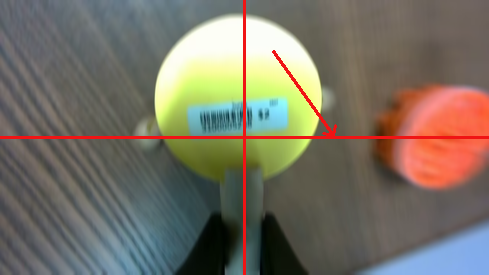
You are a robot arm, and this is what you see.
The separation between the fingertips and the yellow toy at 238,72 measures 2.3 in.
